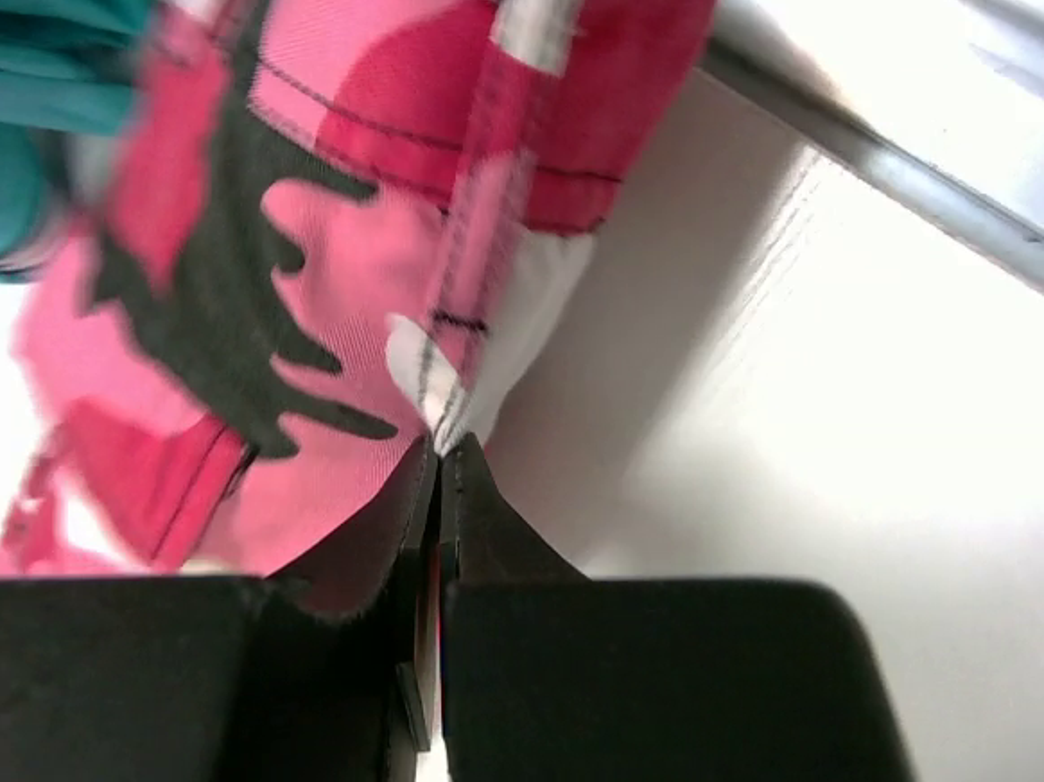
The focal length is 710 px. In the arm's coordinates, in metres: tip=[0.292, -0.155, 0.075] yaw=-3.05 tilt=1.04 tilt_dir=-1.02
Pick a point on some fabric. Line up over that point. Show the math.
Fabric: pixel (336, 251)
Where the gripper would land: (564, 429)
Gap right in the picture ≈ -0.005 m
Gap up in the picture ≈ 0.039 m
Picture right, in the arm's axes = (cos(yaw), sin(yaw)) = (cos(-3.05), sin(-3.05)) = (-0.996, -0.091)
Picture up, in the arm's axes = (-sin(yaw), cos(yaw)) = (0.091, -0.996)
Move = gap right × picture right + gap up × picture up = -0.005 × (-0.996, -0.091) + 0.039 × (0.091, -0.996) = (0.009, -0.038) m
Target = tip + move = (0.292, -0.155) + (0.009, -0.038) = (0.301, -0.193) m
Length of the move = √(0.009² + (-0.038)²) = 0.039 m
Already lined up (within 0.02 m)? 0.039 ≥ 0.02, so no
